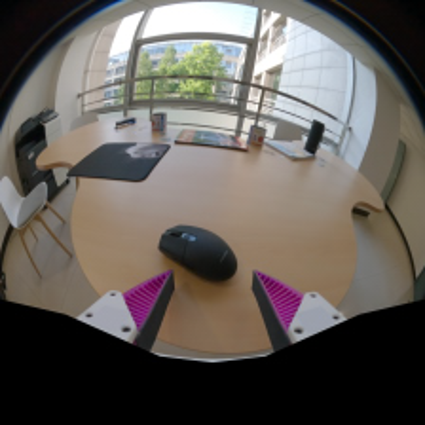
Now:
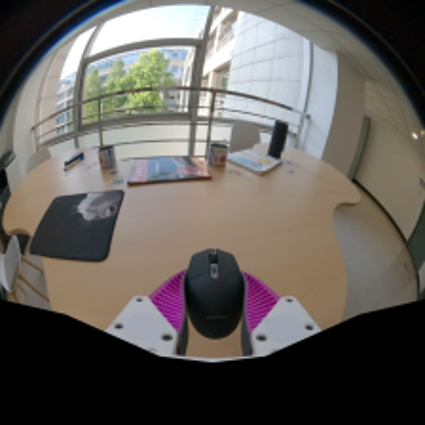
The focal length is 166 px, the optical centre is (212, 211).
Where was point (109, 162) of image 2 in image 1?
[160, 125]
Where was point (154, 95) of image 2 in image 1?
[206, 86]
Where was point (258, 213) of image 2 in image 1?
[283, 181]
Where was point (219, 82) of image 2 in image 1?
[271, 83]
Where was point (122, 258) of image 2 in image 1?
[157, 182]
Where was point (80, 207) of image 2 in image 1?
[128, 150]
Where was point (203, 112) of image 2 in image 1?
[252, 107]
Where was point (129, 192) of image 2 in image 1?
[175, 147]
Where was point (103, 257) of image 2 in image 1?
[141, 178]
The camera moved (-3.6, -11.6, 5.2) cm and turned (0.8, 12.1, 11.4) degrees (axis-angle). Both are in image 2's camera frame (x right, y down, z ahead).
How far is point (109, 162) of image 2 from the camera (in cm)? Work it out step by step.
In image 1: (160, 125)
Lens distortion: too large to triangulate
Estimated depth ≈ 51.9 cm
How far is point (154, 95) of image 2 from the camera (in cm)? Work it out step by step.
In image 1: (206, 86)
Lens distortion: too large to triangulate
Estimated depth ≈ 139.4 cm
